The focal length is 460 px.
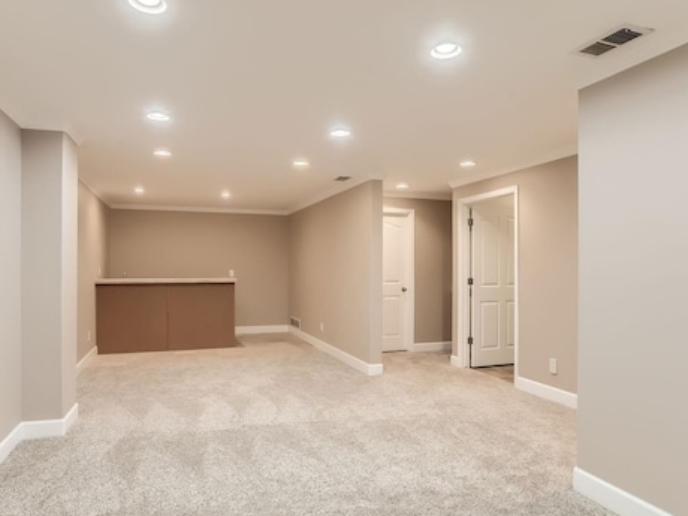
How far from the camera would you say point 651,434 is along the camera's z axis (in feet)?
7.39

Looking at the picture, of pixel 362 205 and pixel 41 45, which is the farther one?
pixel 362 205

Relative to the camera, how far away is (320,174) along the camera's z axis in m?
5.29

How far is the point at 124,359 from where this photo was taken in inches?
235

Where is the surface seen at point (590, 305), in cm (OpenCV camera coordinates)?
(134, 26, 257)

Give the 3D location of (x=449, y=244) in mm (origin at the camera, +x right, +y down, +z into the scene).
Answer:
(1586, -200, 7038)

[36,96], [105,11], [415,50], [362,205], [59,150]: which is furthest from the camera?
[362,205]

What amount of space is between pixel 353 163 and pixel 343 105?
1.72 m

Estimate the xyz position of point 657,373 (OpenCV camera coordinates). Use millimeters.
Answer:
(1479, 548, 2240)

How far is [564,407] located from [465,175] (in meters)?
2.65

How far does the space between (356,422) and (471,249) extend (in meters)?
2.87

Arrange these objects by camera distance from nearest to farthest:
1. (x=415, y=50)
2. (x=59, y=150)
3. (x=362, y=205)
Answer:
(x=415, y=50), (x=59, y=150), (x=362, y=205)

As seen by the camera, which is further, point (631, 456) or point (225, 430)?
point (225, 430)

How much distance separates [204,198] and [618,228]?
5985 mm

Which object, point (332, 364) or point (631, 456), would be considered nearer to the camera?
point (631, 456)

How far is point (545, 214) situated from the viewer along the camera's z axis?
4.57 m

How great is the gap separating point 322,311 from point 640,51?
5.25 m

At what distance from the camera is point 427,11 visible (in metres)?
1.91

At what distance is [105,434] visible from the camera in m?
3.30

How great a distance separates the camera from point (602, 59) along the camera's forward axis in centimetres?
237

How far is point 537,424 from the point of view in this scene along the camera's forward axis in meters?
3.73

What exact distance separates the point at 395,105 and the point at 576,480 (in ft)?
8.16

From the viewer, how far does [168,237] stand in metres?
8.04
